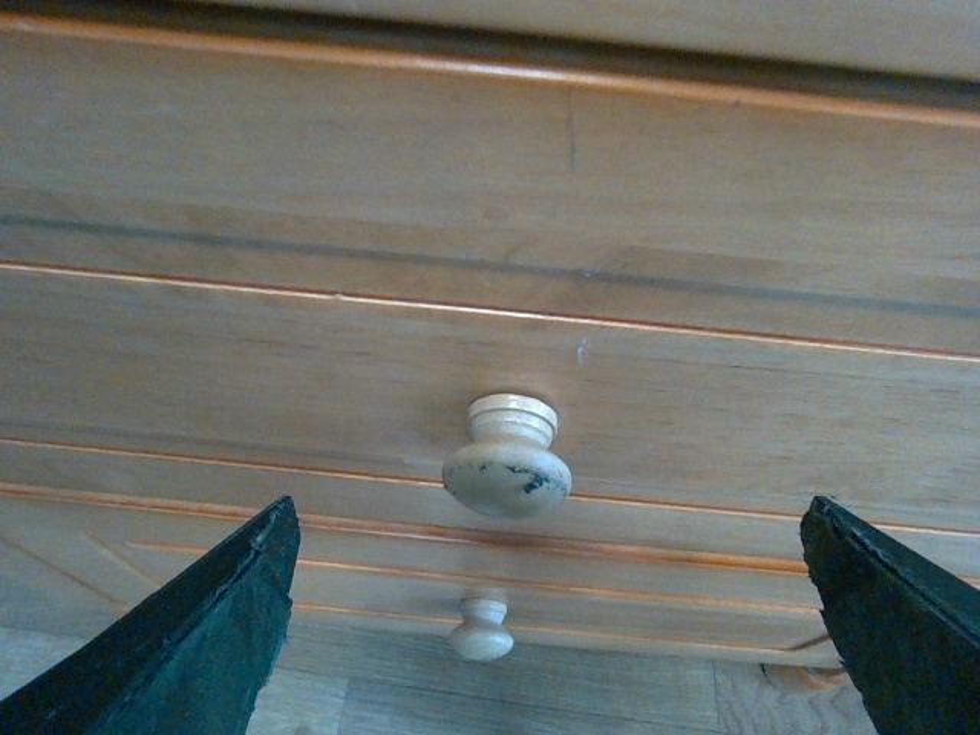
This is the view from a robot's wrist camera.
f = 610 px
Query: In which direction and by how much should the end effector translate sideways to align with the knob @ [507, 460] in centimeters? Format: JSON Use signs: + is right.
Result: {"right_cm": -0.5}
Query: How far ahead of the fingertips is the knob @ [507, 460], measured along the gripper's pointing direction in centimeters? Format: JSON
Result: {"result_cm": 0.9}
